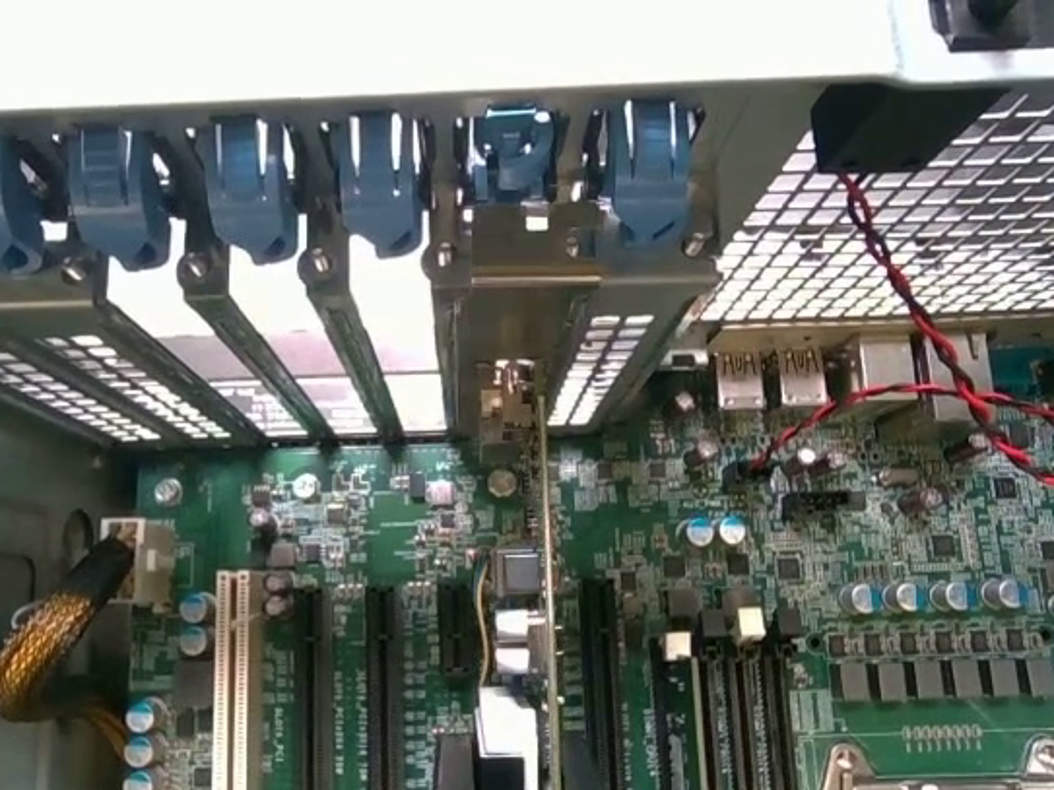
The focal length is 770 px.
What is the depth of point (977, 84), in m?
0.086
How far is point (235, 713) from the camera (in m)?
0.208
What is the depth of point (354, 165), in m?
0.112
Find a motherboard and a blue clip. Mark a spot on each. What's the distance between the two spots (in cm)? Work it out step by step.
Motherboard: pixel (825, 641), depth ≈ 21.8 cm
Blue clip: pixel (121, 218), depth ≈ 11.5 cm
Difference across the image ≈ 17.9 cm
Depth difference = 21.8 - 11.5 = 10.3 cm
Total distance = √(difference across the image² + depth difference²) = √(17.9² + 10.3²) = 20.7 cm
